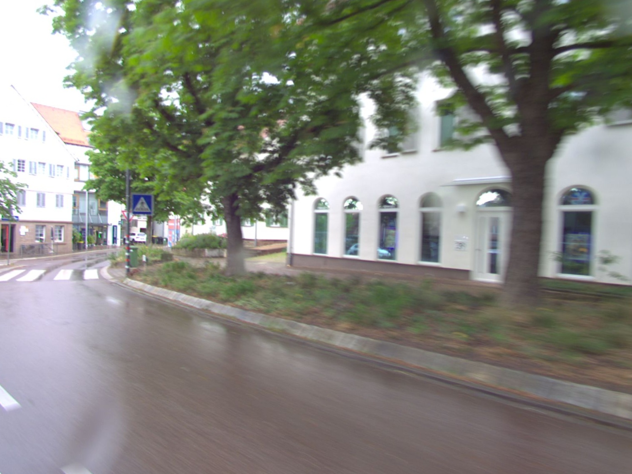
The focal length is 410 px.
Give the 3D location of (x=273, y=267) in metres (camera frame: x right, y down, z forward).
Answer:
(-2.04, 1.43, 19.82)

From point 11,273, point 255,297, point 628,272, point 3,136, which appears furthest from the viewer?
point 3,136

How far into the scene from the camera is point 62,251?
3520 cm

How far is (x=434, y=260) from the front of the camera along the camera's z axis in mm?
14406

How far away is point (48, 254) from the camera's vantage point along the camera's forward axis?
111ft

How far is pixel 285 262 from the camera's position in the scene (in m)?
21.4

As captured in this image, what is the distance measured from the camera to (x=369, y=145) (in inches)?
386

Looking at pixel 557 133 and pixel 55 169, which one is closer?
pixel 557 133

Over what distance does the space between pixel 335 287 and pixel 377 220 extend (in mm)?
7058

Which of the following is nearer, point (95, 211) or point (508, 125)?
point (508, 125)

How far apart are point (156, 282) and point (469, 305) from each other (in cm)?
909

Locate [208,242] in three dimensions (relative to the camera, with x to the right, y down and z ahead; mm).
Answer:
(-7256, 345, 27536)

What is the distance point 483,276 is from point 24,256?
101 ft

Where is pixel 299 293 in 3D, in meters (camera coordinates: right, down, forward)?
(-0.33, 1.09, 8.15)

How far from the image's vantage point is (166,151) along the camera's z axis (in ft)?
48.4

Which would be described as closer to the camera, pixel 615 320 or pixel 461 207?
pixel 615 320

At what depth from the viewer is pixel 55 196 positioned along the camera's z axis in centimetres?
3458

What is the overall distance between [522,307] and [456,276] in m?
7.75

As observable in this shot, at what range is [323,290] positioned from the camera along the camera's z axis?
8684 millimetres

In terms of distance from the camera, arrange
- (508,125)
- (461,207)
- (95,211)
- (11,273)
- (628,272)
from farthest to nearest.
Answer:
1. (95,211)
2. (11,273)
3. (461,207)
4. (628,272)
5. (508,125)

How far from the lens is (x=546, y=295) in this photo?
6337mm

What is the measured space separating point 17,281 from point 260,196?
32.3ft

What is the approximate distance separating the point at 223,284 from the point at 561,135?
751 cm
